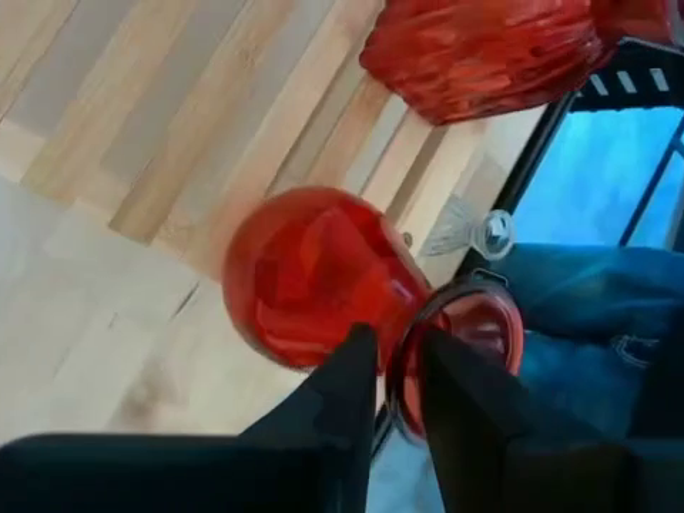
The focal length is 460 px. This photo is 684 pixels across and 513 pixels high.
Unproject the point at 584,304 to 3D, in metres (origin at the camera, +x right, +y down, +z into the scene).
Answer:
(0.404, 0.079, 0.754)

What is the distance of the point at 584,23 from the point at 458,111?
0.06m

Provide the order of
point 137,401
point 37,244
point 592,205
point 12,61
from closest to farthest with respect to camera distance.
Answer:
point 12,61
point 37,244
point 137,401
point 592,205

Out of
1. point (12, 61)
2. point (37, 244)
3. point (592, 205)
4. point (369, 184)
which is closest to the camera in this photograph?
point (12, 61)

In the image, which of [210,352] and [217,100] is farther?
[210,352]

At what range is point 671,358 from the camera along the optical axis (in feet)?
2.11

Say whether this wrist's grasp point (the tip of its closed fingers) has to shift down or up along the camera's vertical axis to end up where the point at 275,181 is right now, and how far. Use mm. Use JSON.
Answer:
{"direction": "up", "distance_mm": 50}

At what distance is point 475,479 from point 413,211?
16.5 centimetres

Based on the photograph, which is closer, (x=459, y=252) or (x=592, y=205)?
(x=459, y=252)

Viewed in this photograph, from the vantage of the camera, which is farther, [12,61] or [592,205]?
[592,205]

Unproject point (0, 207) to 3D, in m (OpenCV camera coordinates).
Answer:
(-0.204, -0.029, 0.277)

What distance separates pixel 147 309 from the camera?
0.33 metres

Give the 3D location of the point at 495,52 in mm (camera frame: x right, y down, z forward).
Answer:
(53, -71, 158)

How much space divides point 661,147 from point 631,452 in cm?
273.5

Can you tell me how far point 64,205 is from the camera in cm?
15.1

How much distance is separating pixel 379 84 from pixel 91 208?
123 millimetres

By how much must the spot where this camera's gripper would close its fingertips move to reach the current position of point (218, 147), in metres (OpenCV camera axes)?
(-0.058, -0.060, 0.062)

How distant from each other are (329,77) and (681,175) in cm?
285.3

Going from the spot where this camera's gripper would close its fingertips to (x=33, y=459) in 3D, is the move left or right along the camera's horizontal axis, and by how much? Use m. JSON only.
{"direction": "left", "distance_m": 0.036}

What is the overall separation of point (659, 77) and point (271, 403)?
0.67 m

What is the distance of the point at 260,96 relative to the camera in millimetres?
175

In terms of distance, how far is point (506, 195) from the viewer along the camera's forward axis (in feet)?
1.63

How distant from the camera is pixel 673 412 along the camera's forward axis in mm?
610

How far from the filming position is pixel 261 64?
17.3 centimetres

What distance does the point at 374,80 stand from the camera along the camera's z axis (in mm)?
197

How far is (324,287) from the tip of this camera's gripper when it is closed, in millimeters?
23

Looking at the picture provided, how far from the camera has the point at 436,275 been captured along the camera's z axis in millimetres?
473
